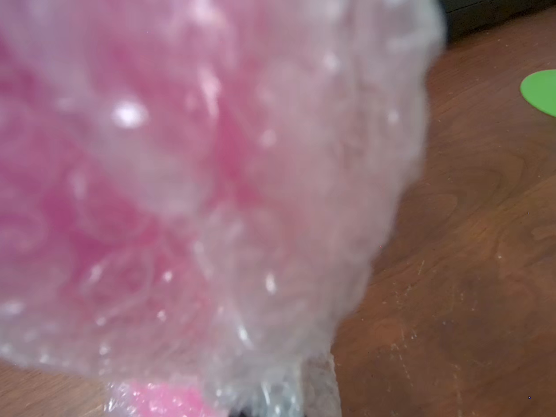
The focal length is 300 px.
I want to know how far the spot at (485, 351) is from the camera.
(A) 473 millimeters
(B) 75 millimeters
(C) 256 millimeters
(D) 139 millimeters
D
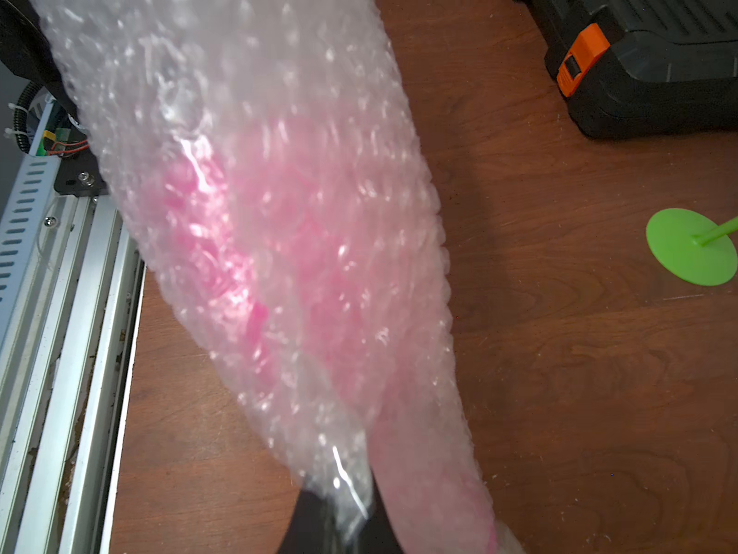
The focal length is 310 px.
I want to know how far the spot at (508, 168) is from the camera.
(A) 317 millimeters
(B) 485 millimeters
A
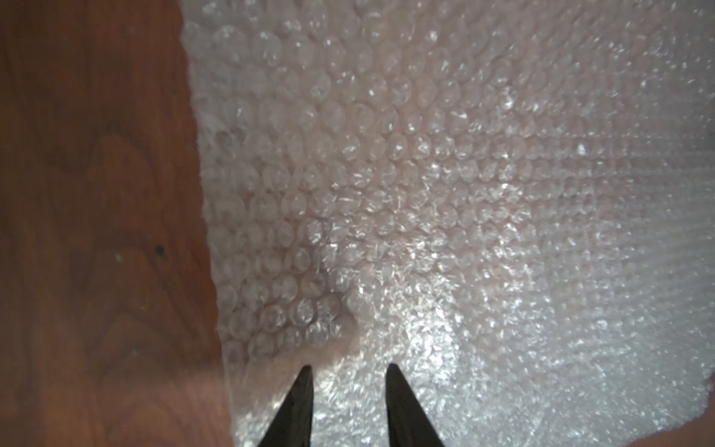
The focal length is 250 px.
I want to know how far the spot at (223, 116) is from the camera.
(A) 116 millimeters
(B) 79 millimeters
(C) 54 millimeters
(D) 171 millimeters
B
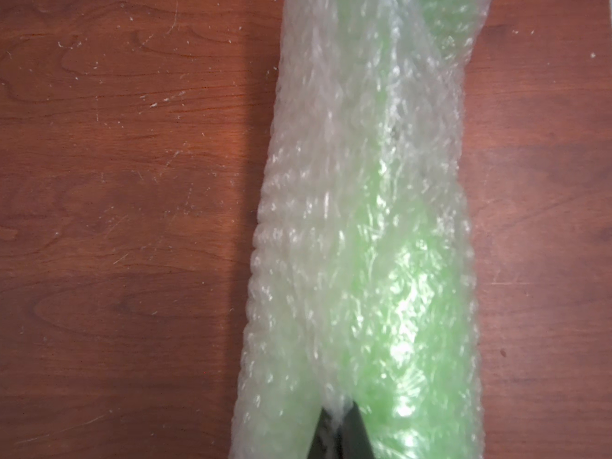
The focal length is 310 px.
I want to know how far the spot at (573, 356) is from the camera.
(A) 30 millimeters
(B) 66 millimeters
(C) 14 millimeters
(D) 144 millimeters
D
